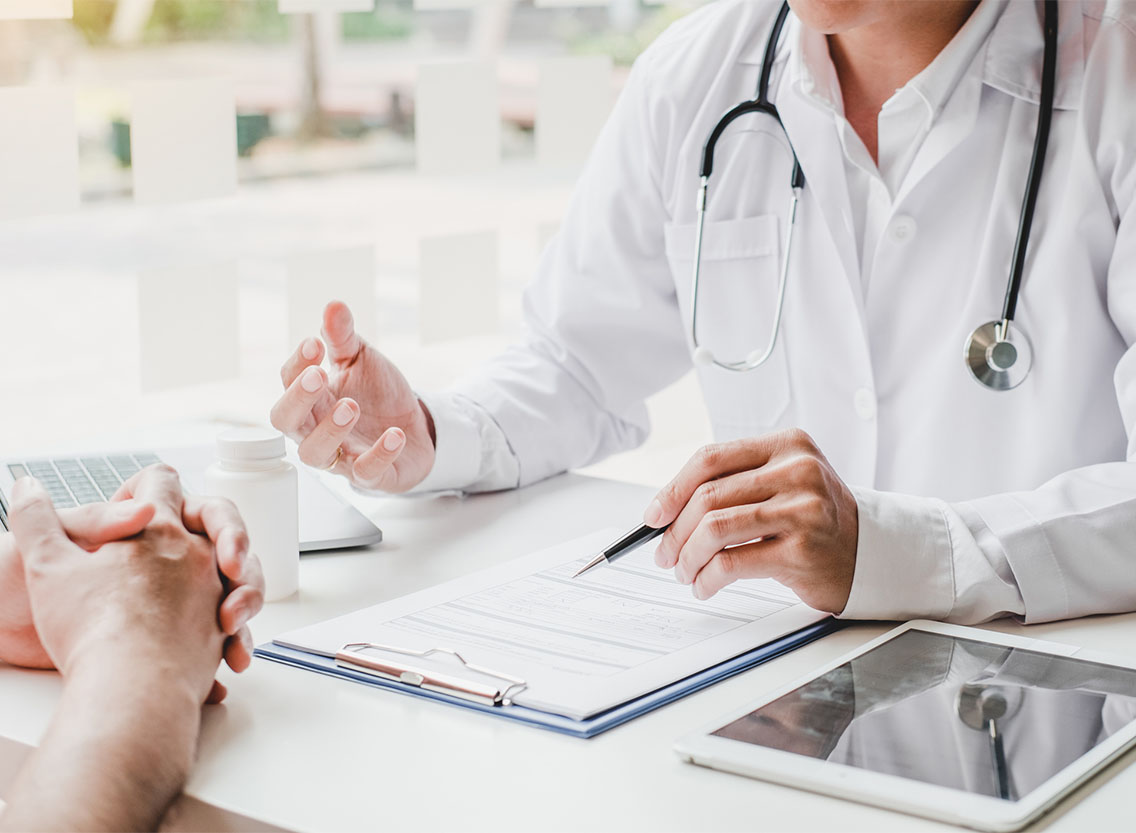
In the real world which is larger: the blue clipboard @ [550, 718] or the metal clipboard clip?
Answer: The blue clipboard.
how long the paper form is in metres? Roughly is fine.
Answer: 0.3 metres.
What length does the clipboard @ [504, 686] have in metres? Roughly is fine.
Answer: 0.3 metres.
